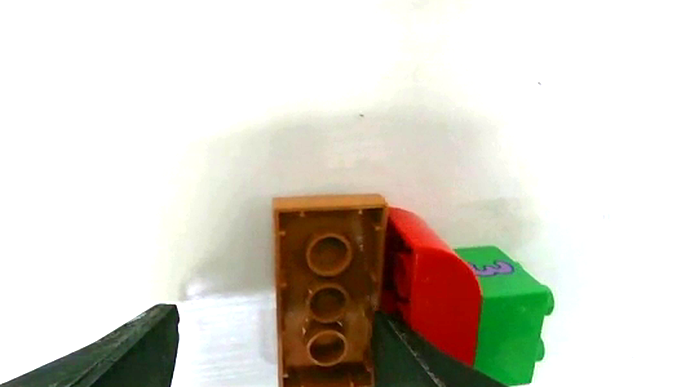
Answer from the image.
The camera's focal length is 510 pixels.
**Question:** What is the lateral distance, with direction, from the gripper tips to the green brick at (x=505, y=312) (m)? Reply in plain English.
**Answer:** Centering the tool tip on the green brick at (x=505, y=312) calls for a sideways translation of 0.06 m right.

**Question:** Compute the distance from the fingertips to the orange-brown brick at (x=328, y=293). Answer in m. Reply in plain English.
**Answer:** Distance from the fingertips to the orange-brown brick at (x=328, y=293): 0.02 m.

